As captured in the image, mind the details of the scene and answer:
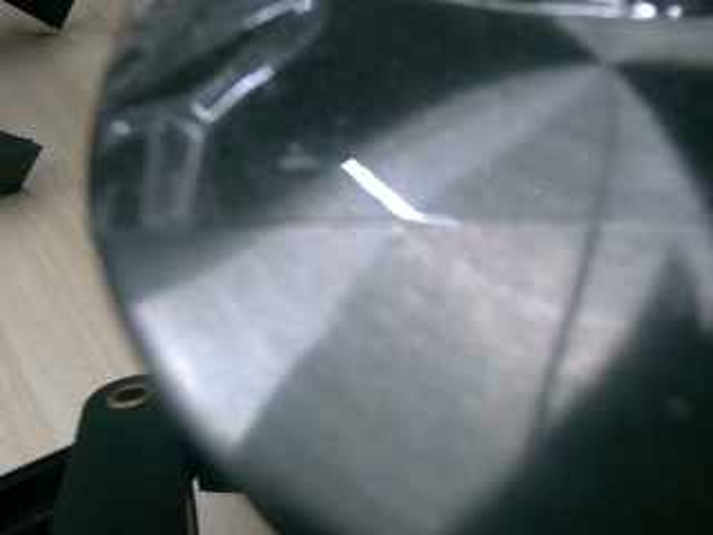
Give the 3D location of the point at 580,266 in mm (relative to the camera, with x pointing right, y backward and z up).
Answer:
(94, -196, 0)

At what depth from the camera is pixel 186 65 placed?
0.254m

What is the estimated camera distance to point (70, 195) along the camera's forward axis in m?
0.224

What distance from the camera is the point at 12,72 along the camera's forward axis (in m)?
0.262

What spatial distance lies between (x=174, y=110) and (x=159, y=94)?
0.016 metres

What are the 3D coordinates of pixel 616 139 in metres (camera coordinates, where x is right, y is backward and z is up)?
(0.133, -0.235, 0.065)

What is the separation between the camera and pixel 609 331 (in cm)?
17.9

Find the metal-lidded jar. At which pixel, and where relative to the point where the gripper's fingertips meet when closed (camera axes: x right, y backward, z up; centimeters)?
[509, 290], offset (4.2, -7.9, -0.3)

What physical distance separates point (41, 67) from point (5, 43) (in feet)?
0.105

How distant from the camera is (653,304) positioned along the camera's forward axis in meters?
0.186

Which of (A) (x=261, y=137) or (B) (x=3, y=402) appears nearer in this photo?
(B) (x=3, y=402)

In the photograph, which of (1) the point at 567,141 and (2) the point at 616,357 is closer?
(2) the point at 616,357

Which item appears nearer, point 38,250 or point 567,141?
point 38,250

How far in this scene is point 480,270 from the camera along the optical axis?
0.643 feet

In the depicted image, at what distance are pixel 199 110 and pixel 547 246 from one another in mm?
171

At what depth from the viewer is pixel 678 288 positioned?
0.623 feet

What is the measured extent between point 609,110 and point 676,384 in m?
0.149

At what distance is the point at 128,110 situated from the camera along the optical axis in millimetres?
237
